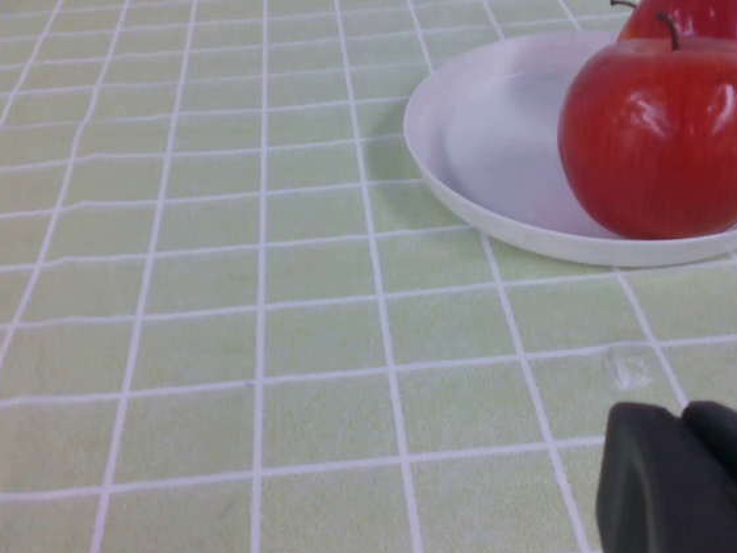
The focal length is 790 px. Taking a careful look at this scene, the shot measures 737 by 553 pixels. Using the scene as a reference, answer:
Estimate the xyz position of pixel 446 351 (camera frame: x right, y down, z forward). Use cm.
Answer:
(2.9, 2.8, 29.3)

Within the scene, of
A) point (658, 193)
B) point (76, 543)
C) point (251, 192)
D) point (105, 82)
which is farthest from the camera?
point (105, 82)

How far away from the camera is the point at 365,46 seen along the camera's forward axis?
0.490 metres

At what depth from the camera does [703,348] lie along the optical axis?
11.30 inches

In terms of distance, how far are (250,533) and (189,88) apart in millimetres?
297

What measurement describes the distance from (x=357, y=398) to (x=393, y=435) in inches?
0.81

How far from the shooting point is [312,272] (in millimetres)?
332

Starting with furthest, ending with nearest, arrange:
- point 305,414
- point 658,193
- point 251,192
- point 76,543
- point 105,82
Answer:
point 105,82 → point 251,192 → point 658,193 → point 305,414 → point 76,543

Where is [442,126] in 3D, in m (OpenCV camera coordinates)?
(0.037, -0.076, 0.404)

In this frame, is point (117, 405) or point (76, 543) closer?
point (76, 543)

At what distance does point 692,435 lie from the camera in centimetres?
9.9

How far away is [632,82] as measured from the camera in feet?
0.967

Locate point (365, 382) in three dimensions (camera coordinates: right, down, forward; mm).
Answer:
(-1, 38, 284)

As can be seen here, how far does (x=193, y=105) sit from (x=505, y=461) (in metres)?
0.284

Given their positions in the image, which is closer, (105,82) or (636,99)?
(636,99)

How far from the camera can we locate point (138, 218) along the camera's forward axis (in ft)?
1.206

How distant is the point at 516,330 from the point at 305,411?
3.38 inches

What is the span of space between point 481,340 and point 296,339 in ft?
0.230

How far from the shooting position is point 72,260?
34.6 centimetres

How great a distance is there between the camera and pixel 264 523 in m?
0.243

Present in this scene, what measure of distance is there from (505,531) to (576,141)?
15.4 cm

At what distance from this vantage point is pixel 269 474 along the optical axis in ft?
0.840

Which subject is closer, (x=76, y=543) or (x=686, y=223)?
(x=76, y=543)
